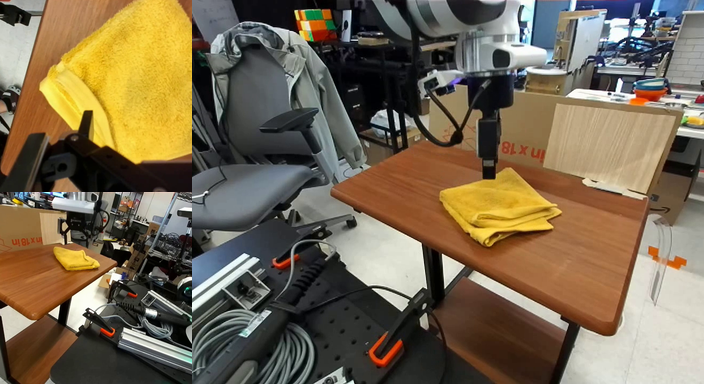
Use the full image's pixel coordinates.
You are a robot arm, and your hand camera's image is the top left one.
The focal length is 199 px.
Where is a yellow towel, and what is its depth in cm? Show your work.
Pixel: (155, 75)
Opposite edges: (98, 29), (179, 157)
Apparent size = √((179 - 98)² + (157 - 29)²) = 151 px
Real size ≈ 17.7 cm
Distance = focal length · real size / apparent size = 199 · 17.7 / 151 = 23.3 cm
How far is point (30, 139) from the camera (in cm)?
10.9
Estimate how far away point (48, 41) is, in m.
0.236
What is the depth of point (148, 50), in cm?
20.9
